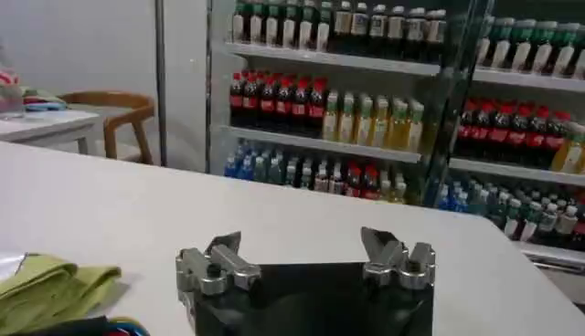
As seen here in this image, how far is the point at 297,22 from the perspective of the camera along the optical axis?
49.17 inches

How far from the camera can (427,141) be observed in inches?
48.64

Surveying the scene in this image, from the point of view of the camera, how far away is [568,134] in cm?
119.6

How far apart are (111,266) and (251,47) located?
3.728 ft

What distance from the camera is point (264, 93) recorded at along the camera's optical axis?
133.0 centimetres

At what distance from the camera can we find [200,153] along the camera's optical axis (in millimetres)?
2091

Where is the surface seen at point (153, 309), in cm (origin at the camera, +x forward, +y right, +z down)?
(31.2, -14.9, 14.1)

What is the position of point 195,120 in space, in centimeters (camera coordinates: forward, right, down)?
(201.9, -67.5, -35.4)

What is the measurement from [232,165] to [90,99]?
1.046 m

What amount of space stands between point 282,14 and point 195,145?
1.143 metres

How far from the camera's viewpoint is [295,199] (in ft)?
1.957

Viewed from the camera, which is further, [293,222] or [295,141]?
[295,141]

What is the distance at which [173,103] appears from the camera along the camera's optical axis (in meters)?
2.010

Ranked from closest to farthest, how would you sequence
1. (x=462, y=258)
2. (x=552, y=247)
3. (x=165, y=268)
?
(x=165, y=268) < (x=462, y=258) < (x=552, y=247)

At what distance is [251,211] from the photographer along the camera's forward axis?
531 mm

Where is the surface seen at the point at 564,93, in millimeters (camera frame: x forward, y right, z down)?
(1404, 1258, -376)

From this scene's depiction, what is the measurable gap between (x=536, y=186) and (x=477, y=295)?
4.526ft

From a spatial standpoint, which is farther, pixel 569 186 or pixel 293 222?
pixel 569 186

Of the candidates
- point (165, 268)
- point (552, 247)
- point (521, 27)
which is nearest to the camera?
point (165, 268)

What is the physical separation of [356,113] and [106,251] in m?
1.112

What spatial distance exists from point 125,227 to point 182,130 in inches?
68.36

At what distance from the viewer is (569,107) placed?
56.11 inches

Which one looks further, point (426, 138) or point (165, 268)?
point (426, 138)
